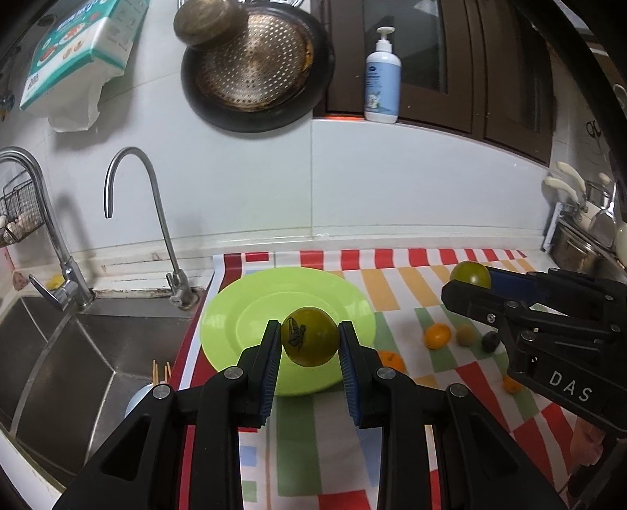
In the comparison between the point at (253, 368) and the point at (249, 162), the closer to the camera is the point at (253, 368).
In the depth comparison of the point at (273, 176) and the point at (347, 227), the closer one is the point at (273, 176).
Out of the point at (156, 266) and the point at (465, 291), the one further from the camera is the point at (156, 266).
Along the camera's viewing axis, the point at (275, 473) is 14 centimeters out.
